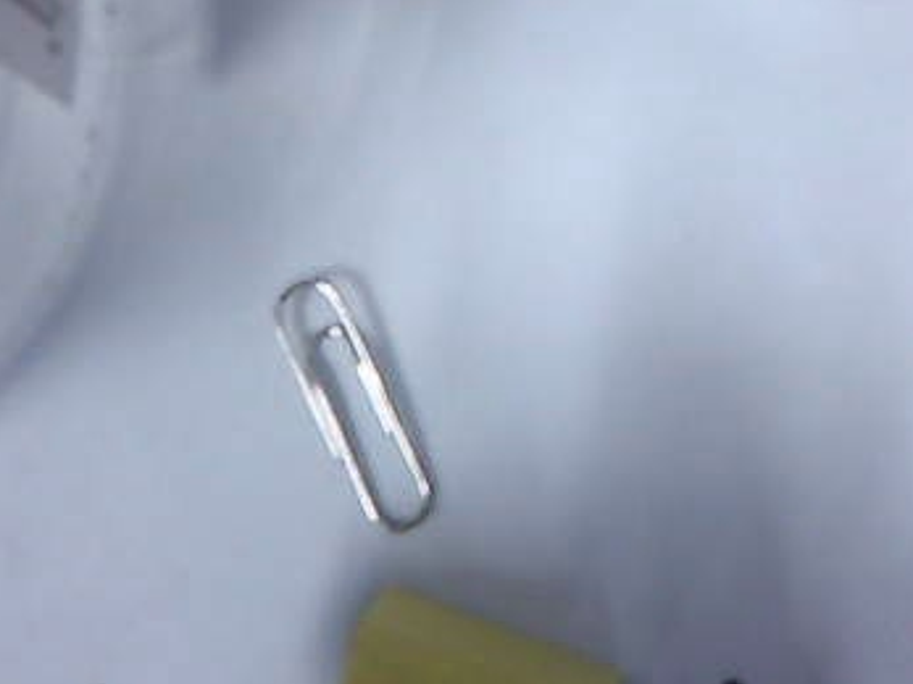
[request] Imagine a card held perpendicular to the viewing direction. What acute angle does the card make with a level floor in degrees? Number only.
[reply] 7
